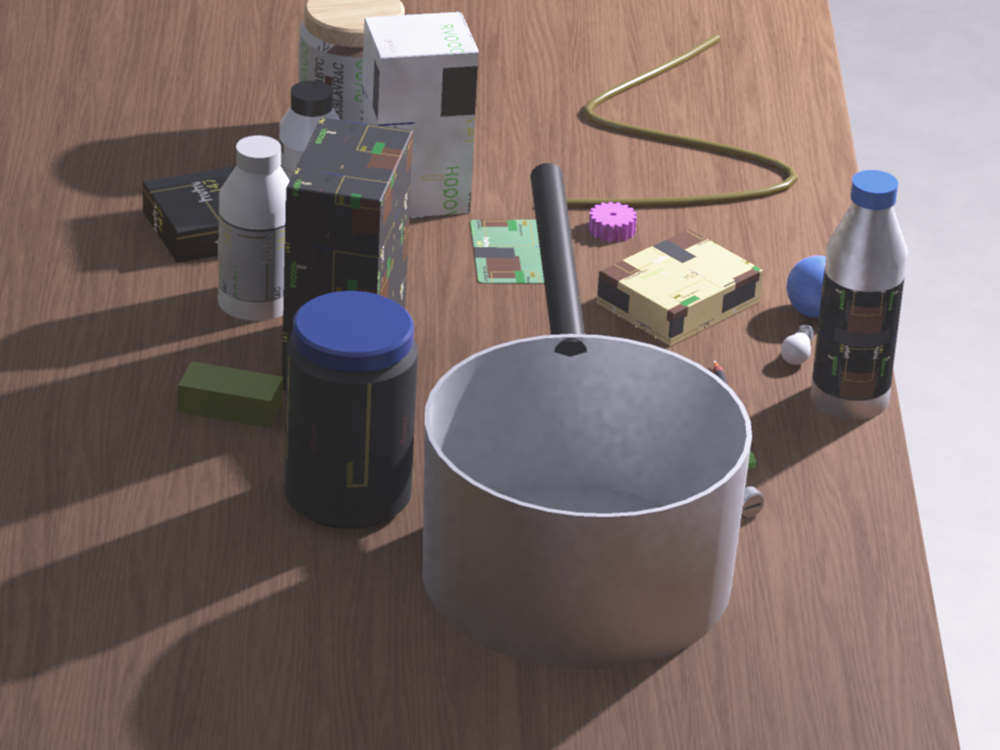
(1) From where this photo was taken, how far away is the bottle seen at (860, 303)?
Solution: 252 cm.
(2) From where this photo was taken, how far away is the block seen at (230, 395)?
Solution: 252 cm.
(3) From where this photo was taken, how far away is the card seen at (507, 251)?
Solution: 273 cm.
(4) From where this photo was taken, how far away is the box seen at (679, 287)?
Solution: 265 cm.
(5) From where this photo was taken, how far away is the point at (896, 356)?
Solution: 424 cm.
